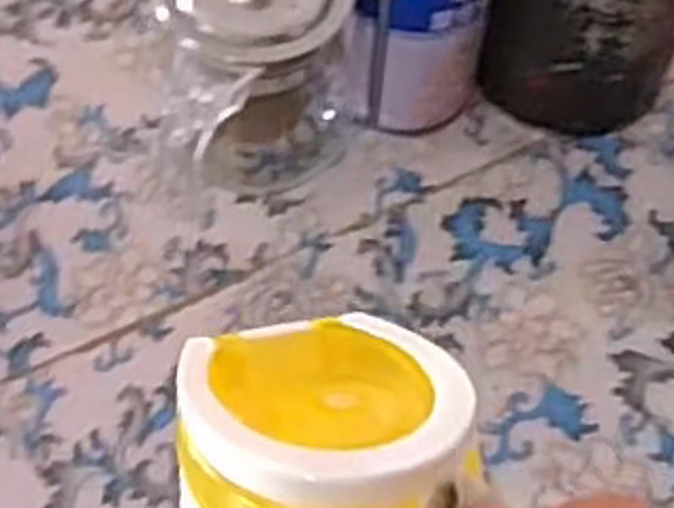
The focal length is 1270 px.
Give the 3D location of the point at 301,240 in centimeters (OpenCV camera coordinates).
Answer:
(-1.6, -0.6, 55.8)

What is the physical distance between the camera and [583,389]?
20.75 inches

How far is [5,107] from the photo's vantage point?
1.937ft

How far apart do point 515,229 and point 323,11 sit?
0.444 feet

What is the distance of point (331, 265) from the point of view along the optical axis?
1.811 feet

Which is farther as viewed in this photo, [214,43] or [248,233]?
[248,233]

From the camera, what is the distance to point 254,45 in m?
0.500

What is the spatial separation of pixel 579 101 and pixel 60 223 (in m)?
0.237

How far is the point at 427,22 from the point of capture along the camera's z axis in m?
0.522

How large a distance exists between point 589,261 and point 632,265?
0.060 feet

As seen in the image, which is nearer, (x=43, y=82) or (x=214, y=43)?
(x=214, y=43)

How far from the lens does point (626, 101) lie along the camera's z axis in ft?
1.917

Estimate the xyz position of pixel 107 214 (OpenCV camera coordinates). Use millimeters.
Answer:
(-102, -18, 562)

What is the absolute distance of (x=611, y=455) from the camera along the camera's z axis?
20.19 inches

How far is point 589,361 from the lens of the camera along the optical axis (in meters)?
0.533

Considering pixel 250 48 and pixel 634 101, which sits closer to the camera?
pixel 250 48

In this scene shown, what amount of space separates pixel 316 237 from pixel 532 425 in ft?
0.404

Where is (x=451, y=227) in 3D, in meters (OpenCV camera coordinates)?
(0.050, -0.012, 0.564)

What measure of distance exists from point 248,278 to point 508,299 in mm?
111

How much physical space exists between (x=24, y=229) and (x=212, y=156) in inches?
3.58

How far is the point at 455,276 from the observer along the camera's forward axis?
1.808 ft
